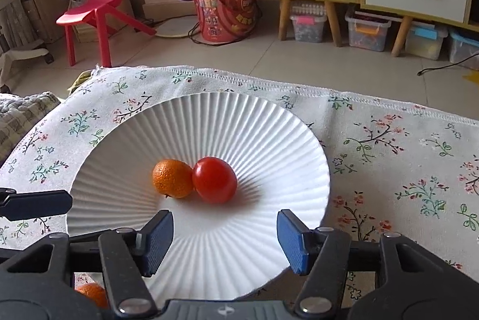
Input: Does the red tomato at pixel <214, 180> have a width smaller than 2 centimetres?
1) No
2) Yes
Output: 1) No
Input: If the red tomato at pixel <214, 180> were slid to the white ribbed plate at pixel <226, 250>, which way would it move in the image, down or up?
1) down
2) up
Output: 1) down
